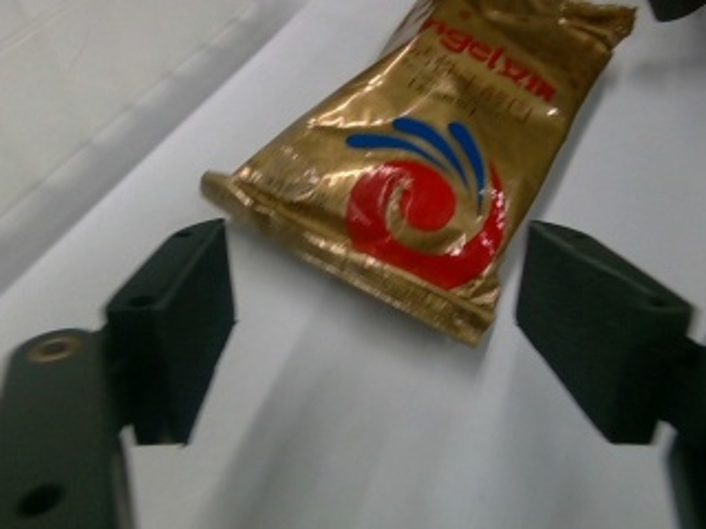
packet position in the image - x=429, y=166
the point at x=71, y=252 depth from viewpoint - 15.7 centimetres
